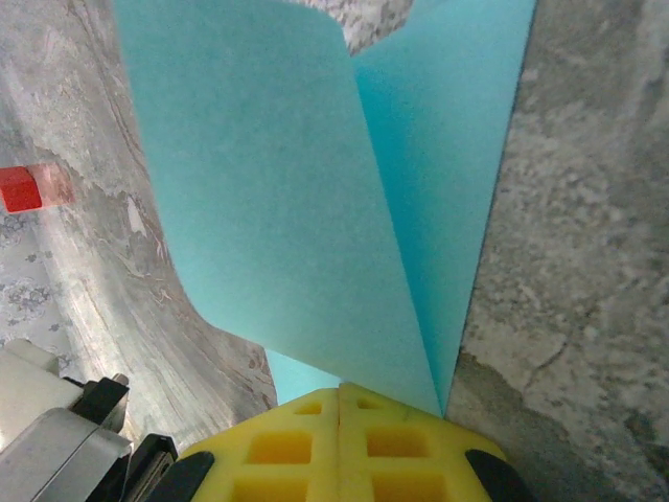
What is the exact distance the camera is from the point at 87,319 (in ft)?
1.355

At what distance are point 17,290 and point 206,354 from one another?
2.008ft

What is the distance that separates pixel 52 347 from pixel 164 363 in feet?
1.844

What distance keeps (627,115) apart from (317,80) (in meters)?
0.041

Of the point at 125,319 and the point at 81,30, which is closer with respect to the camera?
the point at 81,30

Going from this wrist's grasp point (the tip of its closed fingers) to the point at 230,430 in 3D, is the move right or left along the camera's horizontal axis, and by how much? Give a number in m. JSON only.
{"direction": "left", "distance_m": 0.020}

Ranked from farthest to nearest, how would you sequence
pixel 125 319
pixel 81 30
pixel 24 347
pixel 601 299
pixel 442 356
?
1. pixel 125 319
2. pixel 81 30
3. pixel 24 347
4. pixel 442 356
5. pixel 601 299

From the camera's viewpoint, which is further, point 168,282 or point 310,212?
point 168,282

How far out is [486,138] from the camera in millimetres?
54

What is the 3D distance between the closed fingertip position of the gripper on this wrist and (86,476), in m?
0.064

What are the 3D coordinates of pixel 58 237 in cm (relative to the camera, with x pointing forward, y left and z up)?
(40.5, 27.9, 1.4)

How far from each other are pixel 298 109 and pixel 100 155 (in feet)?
0.574

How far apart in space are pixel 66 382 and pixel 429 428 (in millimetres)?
103

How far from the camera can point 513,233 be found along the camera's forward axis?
0.054 meters

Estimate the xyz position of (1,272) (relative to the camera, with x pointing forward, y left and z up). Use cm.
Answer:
(58.8, 48.6, -3.0)

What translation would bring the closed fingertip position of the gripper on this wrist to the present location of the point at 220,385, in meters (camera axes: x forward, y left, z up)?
(0.067, 0.047, -0.017)

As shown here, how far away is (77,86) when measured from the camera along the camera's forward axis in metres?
0.197

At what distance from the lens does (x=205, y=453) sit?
0.209 feet

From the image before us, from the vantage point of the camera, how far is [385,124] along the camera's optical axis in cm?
6.5

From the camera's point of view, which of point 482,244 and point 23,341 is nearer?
point 482,244

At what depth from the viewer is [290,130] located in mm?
66

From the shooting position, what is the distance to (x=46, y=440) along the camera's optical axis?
0.096 metres

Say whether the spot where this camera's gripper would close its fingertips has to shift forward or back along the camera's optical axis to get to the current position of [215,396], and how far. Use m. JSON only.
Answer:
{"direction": "forward", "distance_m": 0.075}

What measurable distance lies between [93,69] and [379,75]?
6.37 inches

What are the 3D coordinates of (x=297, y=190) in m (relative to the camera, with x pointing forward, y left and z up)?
(0.070, 0.007, 0.010)

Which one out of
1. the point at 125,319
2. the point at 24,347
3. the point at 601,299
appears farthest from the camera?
the point at 125,319

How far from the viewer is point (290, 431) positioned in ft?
0.233
